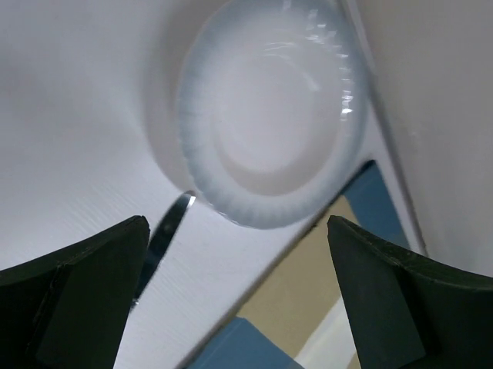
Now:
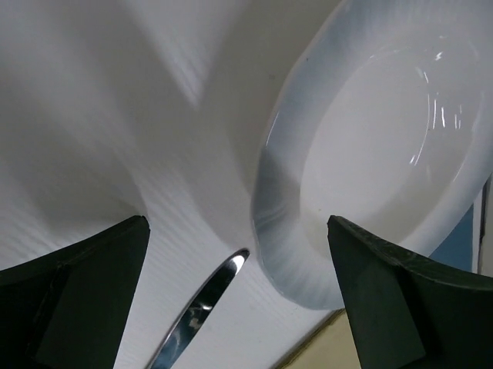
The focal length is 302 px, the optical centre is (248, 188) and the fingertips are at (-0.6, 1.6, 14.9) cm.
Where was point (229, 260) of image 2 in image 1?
[179, 199]
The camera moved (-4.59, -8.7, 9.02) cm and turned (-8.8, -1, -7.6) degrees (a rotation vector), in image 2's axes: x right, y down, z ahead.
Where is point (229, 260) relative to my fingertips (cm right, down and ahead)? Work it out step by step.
Match in image 1: (179, 199)
Lens distortion: small
Without the rotation = (179, 199) rotated by (8.8, 1, 7.6) degrees = (186, 144)
Disparity in y = 144 - 260 = -116 px
Pixels from centre = 144 - 188 = -44 px
Depth = (focal length * move down - pixels from centre * move ahead) / disparity = (302 * (-8.7) - (-44) * 9.02) / (-116) = (-2627.4 - (-396.88)) / (-116) = -2230.52 / (-116) = 19.2 cm
Right of the camera = (x - centre x) * depth / focal length = (229 - 248) * 19.2 / 302 = -1.2 cm
Down from the camera = (y - centre y) * depth / focal length = (260 - 188) * 19.2 / 302 = 4.6 cm
Offset = (right, down, depth) - fingertips = (-1.2, 4.6, 19.2) - (-0.6, 1.6, 14.9) = (-0.6, 3.0, 4.3) cm
Would the fingertips close on that exact spot? no
